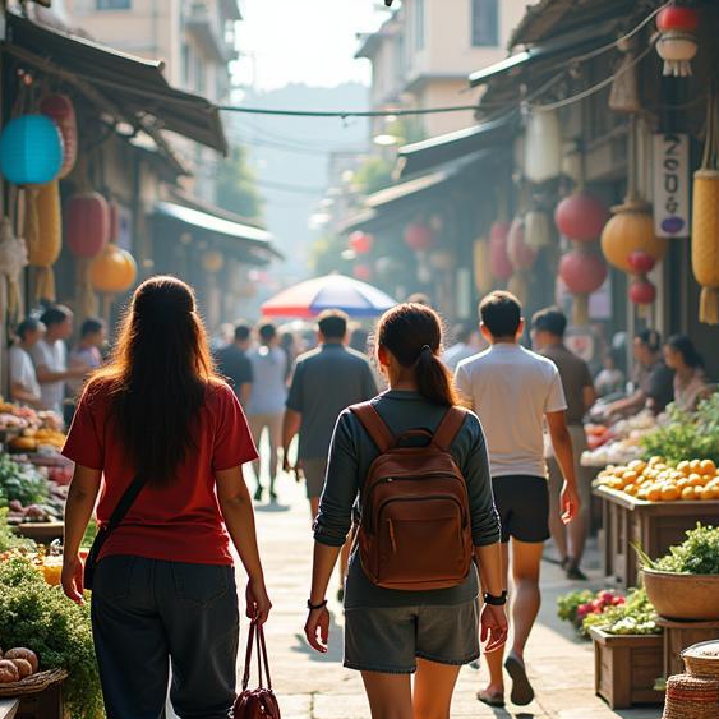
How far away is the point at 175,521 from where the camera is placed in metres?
5.77

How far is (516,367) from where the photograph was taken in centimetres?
888

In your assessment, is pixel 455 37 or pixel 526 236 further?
pixel 455 37

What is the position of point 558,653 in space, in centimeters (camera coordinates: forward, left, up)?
(1057, -123, -182)

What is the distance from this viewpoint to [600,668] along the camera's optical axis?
9244mm

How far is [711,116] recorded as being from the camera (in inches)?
568

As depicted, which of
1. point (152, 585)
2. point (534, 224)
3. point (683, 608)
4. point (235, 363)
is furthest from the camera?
point (534, 224)

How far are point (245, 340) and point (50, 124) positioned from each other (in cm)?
543

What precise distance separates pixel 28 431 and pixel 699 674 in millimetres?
6961

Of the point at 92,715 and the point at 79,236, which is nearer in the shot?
the point at 92,715

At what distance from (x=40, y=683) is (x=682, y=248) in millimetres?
11803

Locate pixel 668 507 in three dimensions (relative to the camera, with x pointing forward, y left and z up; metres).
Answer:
(10.68, -1.94, -0.93)

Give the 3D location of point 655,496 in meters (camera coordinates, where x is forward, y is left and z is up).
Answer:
(10.79, -1.88, -0.87)

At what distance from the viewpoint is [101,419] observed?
19.3 ft

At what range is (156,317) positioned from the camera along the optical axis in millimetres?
5891

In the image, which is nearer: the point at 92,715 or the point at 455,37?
the point at 92,715

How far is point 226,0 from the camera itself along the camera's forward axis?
63287 mm

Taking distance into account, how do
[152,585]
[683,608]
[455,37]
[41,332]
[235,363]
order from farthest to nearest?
[455,37] → [235,363] → [41,332] → [683,608] → [152,585]

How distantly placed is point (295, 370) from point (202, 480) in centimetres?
653

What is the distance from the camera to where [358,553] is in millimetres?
5875

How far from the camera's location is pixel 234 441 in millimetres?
5863

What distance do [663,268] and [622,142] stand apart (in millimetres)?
2052

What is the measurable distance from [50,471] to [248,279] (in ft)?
175
